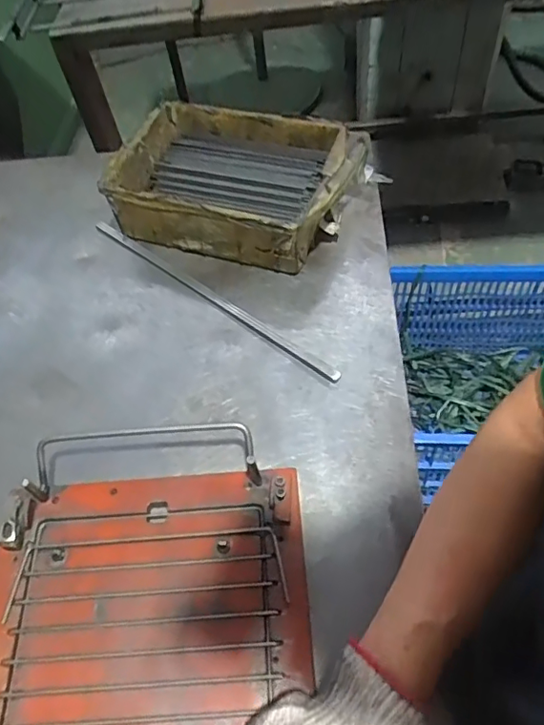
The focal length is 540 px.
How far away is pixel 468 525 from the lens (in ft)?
1.131

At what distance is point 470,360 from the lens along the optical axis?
4.332 feet

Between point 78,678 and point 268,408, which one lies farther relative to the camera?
point 268,408

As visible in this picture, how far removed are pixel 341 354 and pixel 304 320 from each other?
0.183 ft

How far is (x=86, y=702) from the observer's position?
1.222 ft

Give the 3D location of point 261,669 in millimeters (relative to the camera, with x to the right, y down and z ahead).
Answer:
(-8, 214, 379)

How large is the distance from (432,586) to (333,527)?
11.7 cm

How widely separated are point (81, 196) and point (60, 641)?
0.521m

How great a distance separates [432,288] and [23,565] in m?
0.991

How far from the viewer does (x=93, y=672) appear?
0.383m

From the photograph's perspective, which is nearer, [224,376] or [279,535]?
[279,535]

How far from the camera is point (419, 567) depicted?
0.352 meters

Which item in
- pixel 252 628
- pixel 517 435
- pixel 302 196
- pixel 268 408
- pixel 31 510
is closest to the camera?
pixel 517 435

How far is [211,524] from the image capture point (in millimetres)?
439

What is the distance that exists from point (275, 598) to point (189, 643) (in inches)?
2.70

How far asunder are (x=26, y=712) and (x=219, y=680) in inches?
5.20

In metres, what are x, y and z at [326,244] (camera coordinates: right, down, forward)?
(0.062, -0.134, 0.619)

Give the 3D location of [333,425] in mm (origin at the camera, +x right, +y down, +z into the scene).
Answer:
(56, 58, 497)

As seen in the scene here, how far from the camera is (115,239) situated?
0.643 metres

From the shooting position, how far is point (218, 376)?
534mm

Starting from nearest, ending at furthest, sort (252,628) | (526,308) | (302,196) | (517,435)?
(517,435), (252,628), (302,196), (526,308)

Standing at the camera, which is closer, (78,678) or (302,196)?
(78,678)

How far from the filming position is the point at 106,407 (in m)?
0.514
